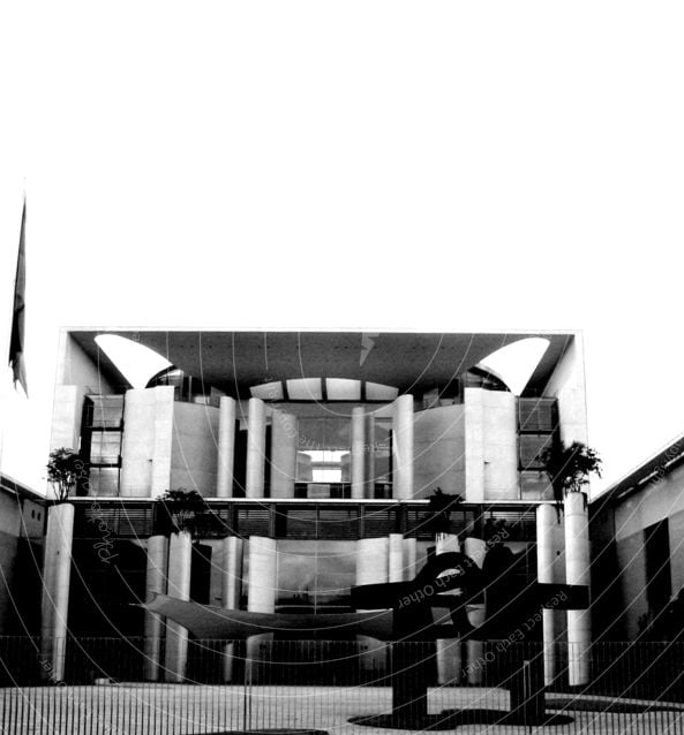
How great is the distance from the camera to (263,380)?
42.0 metres

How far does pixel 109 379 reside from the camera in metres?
43.0

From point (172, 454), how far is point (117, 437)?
244 cm

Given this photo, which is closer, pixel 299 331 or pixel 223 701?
pixel 223 701

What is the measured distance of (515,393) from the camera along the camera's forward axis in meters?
41.8

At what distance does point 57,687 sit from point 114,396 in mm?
22910

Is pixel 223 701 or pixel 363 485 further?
pixel 363 485

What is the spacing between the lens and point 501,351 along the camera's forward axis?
1592 inches

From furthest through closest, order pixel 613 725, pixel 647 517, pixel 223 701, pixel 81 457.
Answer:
pixel 81 457
pixel 647 517
pixel 223 701
pixel 613 725

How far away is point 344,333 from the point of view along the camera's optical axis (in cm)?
3776

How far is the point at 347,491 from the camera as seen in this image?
4140 cm

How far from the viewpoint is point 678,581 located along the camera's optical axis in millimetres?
30382

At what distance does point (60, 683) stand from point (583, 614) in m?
17.4

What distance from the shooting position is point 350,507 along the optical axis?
3911cm

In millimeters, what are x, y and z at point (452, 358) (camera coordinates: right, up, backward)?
(4187, 324, -39898)

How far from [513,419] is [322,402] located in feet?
25.2

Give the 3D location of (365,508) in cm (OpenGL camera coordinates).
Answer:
(85, -521, -3901)

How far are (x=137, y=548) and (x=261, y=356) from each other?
27.2ft

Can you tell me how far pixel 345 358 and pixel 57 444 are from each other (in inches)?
427

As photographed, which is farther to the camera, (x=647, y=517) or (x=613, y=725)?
(x=647, y=517)

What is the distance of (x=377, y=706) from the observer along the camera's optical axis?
22.8 m

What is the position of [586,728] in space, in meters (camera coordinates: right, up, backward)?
(4.07, -6.02, -17.52)

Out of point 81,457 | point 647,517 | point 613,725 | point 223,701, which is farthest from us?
point 81,457
